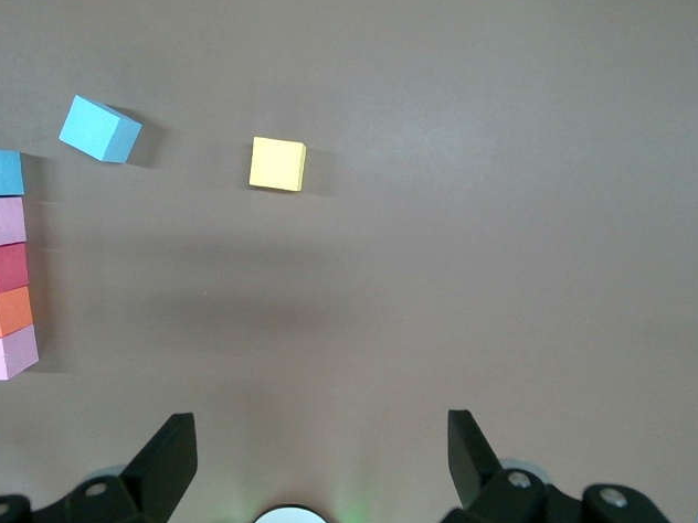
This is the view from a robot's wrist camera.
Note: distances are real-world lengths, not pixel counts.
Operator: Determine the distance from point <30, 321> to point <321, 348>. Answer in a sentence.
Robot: I'd say 434 millimeters.
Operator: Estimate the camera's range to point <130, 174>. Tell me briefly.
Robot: Somewhere near 599 millimeters.
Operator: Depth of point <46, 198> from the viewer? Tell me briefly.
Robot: About 604 millimeters.
